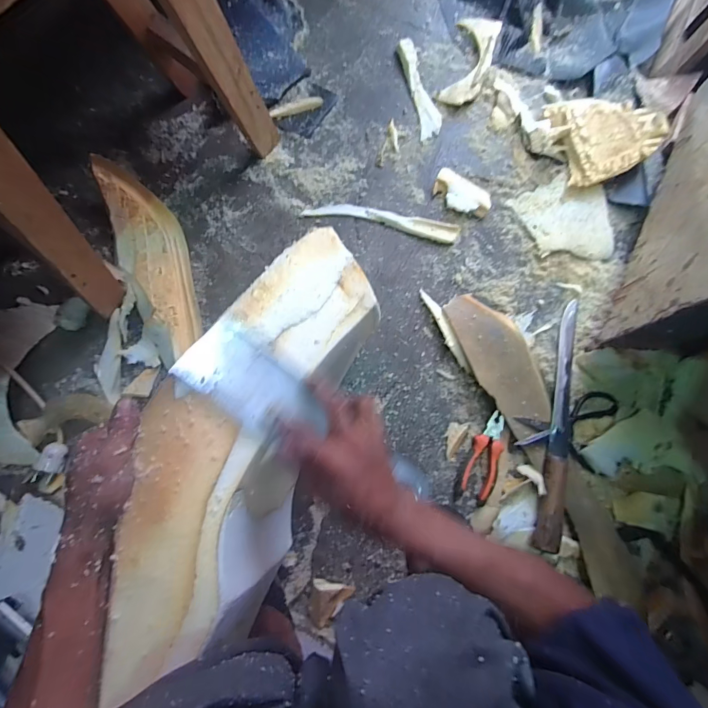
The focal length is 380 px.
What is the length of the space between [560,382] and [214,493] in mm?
569

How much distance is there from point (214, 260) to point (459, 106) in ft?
1.867

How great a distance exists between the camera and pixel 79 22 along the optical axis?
2.300 ft

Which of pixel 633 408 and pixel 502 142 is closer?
pixel 633 408

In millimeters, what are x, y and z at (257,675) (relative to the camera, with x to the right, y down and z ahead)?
(-70, 232, 280)

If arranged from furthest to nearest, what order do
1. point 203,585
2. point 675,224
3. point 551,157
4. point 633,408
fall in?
point 551,157, point 633,408, point 675,224, point 203,585

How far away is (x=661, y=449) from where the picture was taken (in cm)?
60.5

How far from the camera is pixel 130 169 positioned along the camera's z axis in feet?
2.314

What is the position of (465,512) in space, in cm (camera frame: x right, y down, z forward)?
(18.2, 25.7, 61.6)

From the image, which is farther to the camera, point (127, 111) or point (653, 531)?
point (127, 111)

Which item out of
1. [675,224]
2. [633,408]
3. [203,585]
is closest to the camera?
[203,585]

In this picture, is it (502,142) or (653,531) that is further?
(502,142)

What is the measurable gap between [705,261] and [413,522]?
0.478m

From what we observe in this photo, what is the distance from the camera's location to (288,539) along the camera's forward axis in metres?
0.548

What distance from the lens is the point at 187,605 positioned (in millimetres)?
343

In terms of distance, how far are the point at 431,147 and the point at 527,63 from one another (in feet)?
0.928

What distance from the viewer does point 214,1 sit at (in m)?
0.452

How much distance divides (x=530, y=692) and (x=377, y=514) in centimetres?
15.8

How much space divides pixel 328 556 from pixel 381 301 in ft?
1.412

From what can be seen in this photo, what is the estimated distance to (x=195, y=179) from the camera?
0.714m

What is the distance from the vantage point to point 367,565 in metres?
0.597

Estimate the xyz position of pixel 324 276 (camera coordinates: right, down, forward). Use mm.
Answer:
(-37, -97, 471)

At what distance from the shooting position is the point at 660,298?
512 mm
